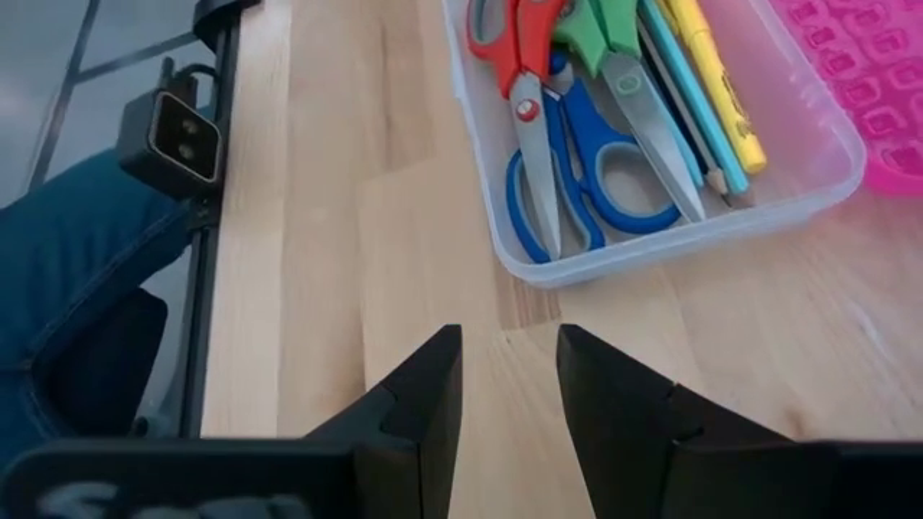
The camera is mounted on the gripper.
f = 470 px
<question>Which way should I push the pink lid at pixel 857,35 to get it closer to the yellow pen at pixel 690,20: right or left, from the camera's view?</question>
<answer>left</answer>
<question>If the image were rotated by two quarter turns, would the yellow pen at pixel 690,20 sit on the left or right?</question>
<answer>left</answer>
